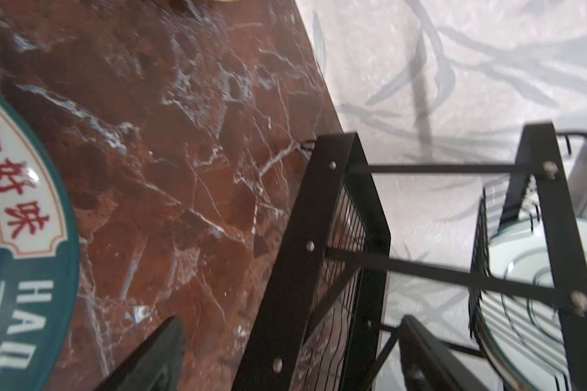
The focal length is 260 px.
**Is the tool center point of the end effector to the left of the dish rack at (x=311, y=362)?
A) No
B) Yes**
B) Yes

**which vertical way in the frame should the gripper move to line up with the dish rack at (x=311, y=362)?
A) up
B) down**
B) down

